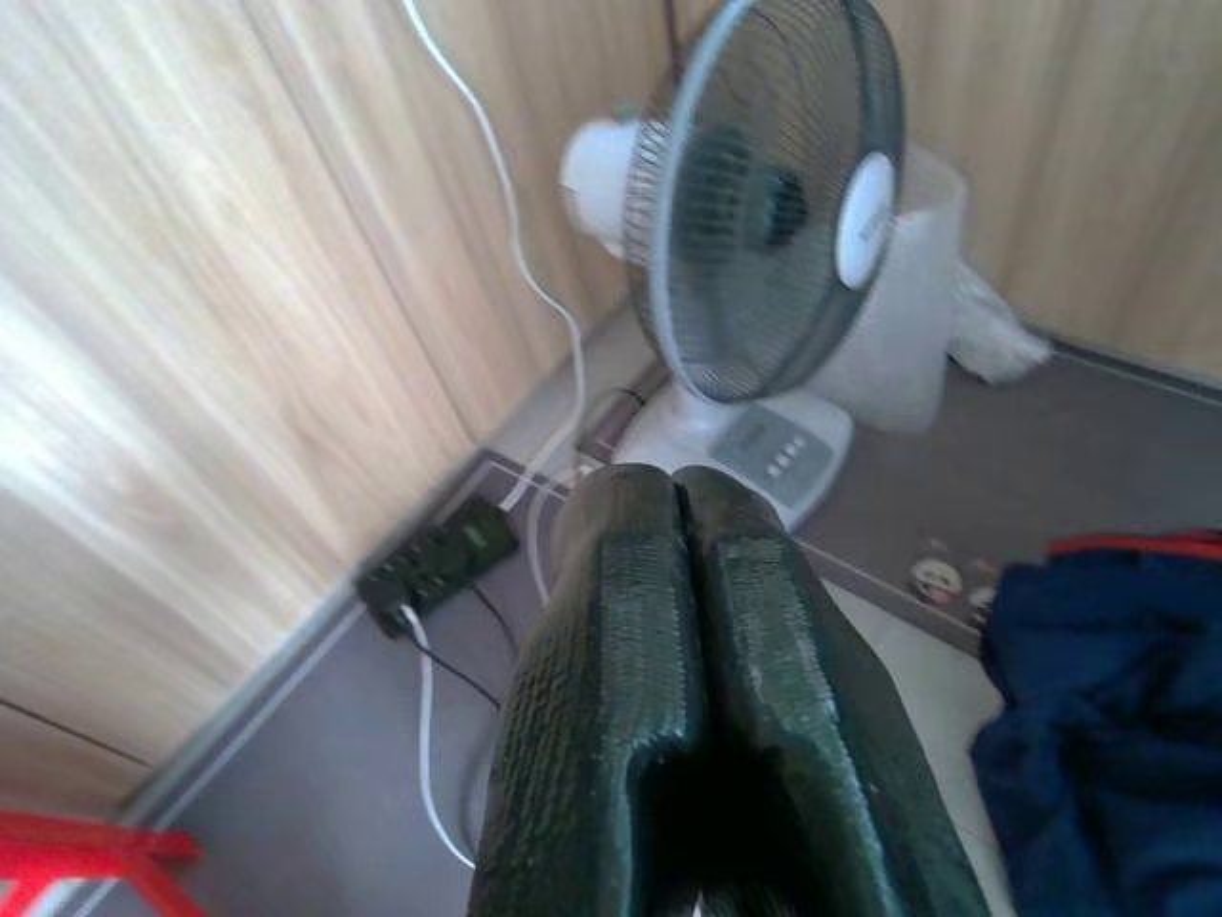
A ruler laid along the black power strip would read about 8 in.
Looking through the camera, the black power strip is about 37 in away.
